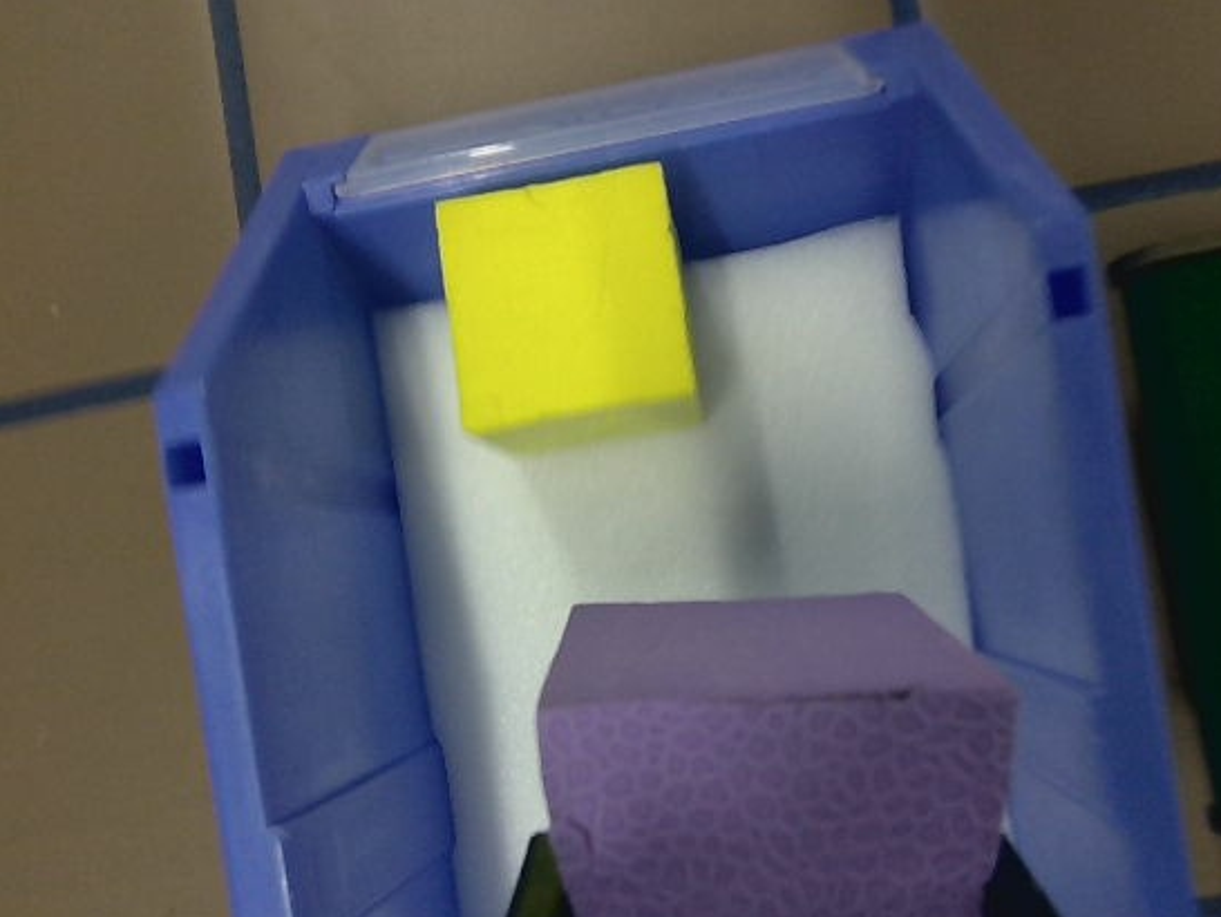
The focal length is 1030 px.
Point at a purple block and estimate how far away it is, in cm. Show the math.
Position in the image: (774, 772)
Edges: (553, 823), (998, 823)
Size in pixels = 998 - 553 = 445 px
Physical size ≈ 5.8 cm
Depth = focal length × physical size / size in pixels = 1030 × 5.8 / 445 = 13.4 cm
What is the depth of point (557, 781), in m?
0.134
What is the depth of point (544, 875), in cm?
13.4
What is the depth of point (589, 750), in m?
0.133
